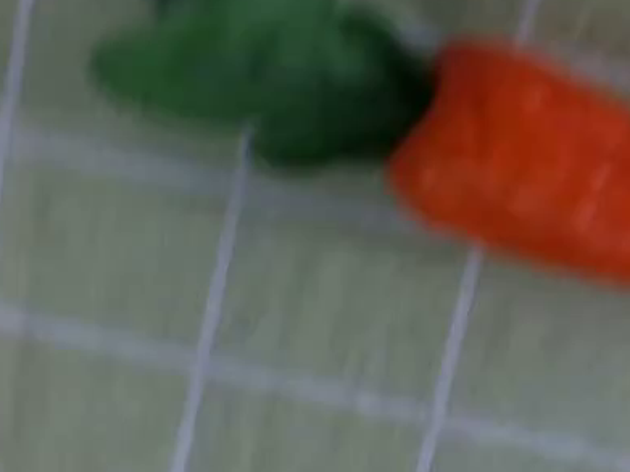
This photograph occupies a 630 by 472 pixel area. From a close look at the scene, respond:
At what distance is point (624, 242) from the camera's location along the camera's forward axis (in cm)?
24.8

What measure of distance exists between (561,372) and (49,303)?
101mm

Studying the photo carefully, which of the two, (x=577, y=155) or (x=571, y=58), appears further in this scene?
(x=571, y=58)

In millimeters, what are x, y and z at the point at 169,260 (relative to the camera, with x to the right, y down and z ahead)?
(-28, 5, 284)

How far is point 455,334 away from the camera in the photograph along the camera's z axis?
10.94 inches

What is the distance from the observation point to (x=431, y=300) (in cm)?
27.8

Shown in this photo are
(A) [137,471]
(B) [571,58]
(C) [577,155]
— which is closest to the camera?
(C) [577,155]

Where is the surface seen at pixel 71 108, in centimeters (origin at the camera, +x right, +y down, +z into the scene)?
(-4.7, -2.5, 28.4)

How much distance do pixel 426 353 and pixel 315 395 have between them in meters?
0.023

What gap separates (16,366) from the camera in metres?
0.292

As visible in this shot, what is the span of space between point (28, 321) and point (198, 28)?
7.3 centimetres

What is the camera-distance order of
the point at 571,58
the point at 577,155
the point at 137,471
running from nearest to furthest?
the point at 577,155 < the point at 571,58 < the point at 137,471

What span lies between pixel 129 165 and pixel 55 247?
0.073 ft

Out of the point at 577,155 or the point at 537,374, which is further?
the point at 537,374

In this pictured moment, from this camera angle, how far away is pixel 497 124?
9.63 inches

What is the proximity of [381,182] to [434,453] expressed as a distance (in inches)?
2.12

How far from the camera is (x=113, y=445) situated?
0.954ft

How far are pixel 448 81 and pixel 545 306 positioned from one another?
1.99 inches

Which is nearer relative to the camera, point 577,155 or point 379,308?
point 577,155

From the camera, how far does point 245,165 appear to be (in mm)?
280

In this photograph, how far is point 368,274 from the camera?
0.915 feet

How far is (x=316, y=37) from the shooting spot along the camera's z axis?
0.255 metres

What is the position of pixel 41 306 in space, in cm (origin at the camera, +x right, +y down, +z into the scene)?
(-5.4, 1.4, 29.0)
